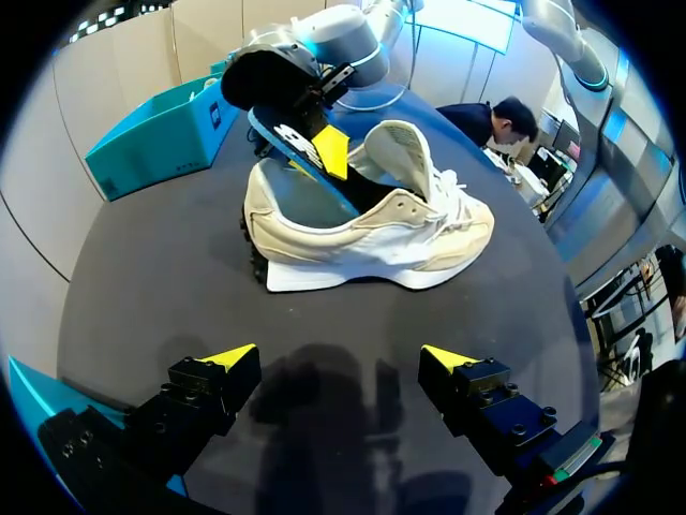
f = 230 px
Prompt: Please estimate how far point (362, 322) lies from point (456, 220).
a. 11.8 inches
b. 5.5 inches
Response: b

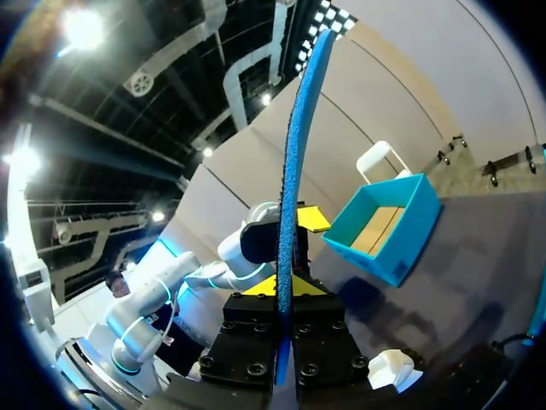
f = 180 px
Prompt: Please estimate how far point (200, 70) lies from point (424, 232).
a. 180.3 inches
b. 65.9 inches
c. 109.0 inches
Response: a

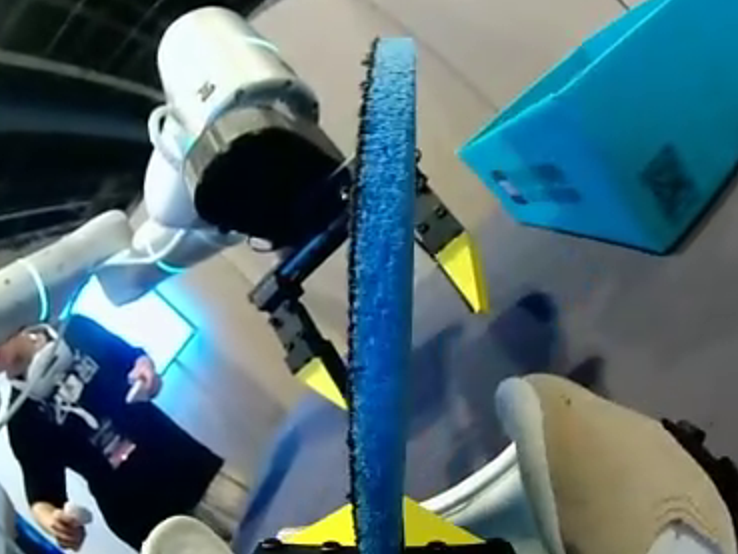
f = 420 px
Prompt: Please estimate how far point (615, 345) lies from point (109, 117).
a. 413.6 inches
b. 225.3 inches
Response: b

